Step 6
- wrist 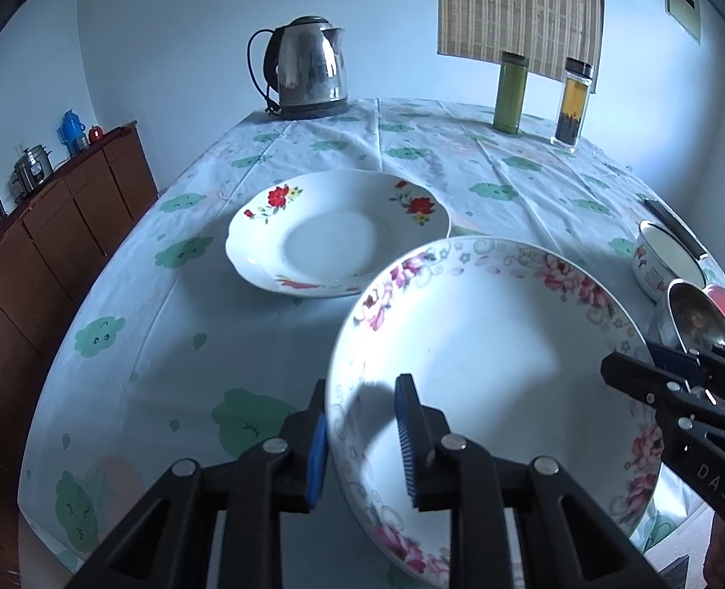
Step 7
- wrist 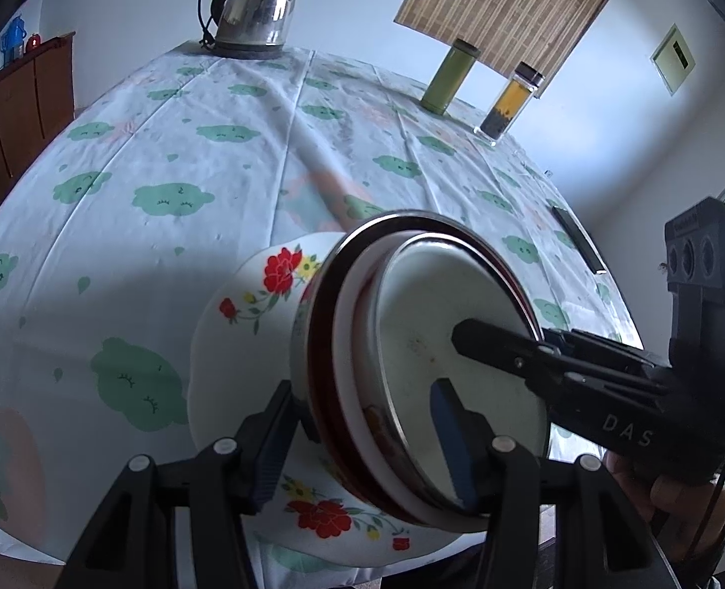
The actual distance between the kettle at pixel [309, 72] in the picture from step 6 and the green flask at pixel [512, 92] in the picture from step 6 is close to 0.42 m.
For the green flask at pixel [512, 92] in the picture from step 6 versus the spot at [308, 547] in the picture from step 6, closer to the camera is the spot at [308, 547] in the picture from step 6.
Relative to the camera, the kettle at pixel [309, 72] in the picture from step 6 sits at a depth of 0.52 m.
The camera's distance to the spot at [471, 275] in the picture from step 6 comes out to 0.16 m.
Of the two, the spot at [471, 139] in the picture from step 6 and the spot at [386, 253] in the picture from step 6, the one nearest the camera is the spot at [386, 253] in the picture from step 6.
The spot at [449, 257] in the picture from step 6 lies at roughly 0.15 m from the camera.
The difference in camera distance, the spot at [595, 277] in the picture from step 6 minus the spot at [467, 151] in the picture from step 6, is -0.19 m.
